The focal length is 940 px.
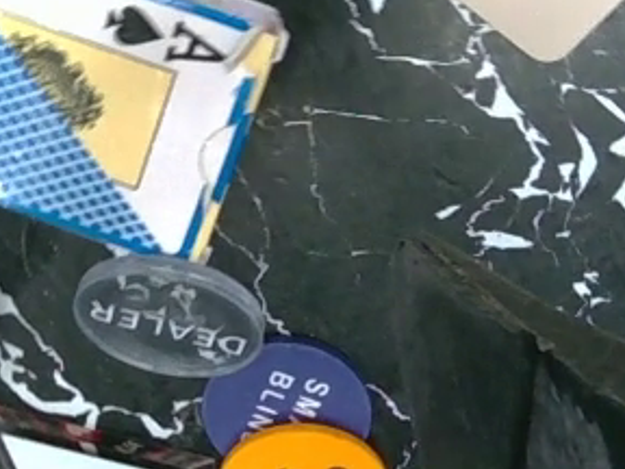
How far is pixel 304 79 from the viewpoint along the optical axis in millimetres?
232

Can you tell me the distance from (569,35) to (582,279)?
6.7 centimetres

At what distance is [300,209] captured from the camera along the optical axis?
24.7 cm

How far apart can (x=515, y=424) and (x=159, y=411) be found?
0.620 ft

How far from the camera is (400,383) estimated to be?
271 millimetres

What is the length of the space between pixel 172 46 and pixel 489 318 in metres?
0.12

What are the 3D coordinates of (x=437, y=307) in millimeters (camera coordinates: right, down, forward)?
(16, 9, 128)

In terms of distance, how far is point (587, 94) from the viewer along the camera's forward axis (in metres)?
0.23

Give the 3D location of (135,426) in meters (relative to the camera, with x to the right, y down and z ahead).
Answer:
(-0.053, 0.056, 0.279)

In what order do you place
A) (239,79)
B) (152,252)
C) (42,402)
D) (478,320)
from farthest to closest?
(42,402) > (152,252) > (239,79) > (478,320)

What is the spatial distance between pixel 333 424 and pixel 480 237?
0.07 metres

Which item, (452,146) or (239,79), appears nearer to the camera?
(239,79)

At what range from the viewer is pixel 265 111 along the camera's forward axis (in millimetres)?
235

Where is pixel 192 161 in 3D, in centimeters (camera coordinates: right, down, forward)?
(-2.8, -1.7, 21.8)

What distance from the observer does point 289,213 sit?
24.8 cm

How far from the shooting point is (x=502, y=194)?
0.807ft

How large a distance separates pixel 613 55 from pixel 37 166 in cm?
13.9

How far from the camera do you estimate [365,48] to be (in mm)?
228

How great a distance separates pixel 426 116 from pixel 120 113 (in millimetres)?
76

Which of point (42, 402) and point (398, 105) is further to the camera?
point (42, 402)

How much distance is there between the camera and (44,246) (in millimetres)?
252

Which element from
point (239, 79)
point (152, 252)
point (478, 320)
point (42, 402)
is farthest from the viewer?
point (42, 402)

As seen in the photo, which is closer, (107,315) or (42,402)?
(107,315)
